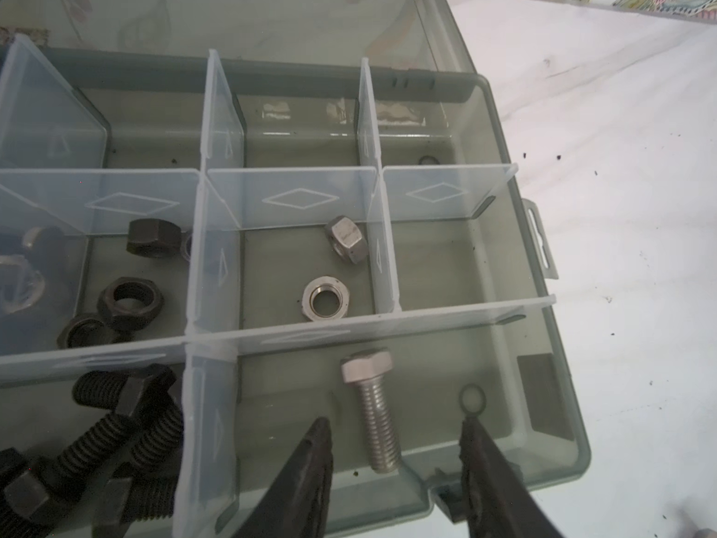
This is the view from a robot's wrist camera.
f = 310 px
Work out how far left or right the silver bolt at (363, 367) is from the claw. [cm]
Answer: left 1.4
How far must the fingertips go to be at the smoky-grey translucent plastic organiser box at (243, 151) in cm? Number only.
Answer: 17.2
how far forward along the approach axis is the silver bolt at (363, 367) relative to the finger tips
[cm] Number only.
Answer: 4.8
